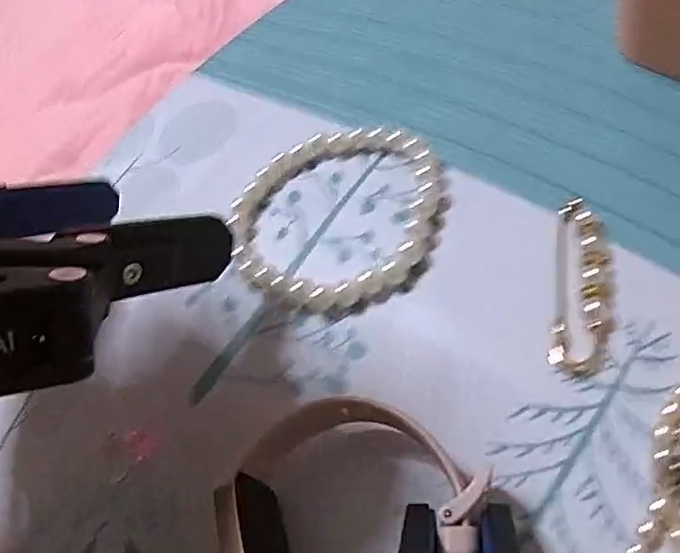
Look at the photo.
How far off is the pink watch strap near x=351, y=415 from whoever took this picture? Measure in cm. 14.1 cm.
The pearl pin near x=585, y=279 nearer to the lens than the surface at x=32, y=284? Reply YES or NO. NO.
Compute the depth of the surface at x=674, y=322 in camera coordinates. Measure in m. 0.132 m.
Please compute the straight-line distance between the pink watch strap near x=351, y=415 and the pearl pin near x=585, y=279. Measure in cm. 7.3 cm.
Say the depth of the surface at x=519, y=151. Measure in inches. 7.1 in.
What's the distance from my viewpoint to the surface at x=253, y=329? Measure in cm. 17.3 cm.
